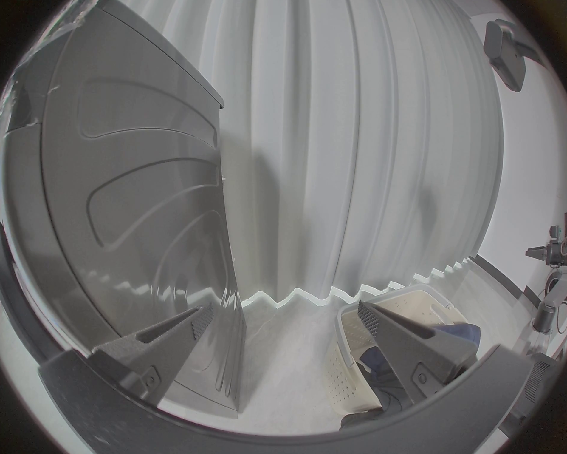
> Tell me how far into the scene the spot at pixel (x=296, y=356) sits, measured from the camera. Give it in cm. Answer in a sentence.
The range from the camera to the spot at pixel (x=296, y=356) is 51.2 cm.
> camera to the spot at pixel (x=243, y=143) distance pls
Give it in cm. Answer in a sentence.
Along the camera's viewing axis, the spot at pixel (x=243, y=143) is 49.1 cm out.
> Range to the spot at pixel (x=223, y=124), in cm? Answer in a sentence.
The z-distance from the camera to the spot at pixel (x=223, y=124) is 41.4 cm.
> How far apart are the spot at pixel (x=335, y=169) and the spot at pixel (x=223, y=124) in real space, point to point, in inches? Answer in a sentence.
The real-world distance between the spot at pixel (x=335, y=169) and the spot at pixel (x=223, y=124) is approximately 16.2 in.
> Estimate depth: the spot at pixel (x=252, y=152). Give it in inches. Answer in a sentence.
The z-distance from the camera to the spot at pixel (x=252, y=152) is 20.8 in.
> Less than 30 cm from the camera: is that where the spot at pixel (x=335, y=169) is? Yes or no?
no
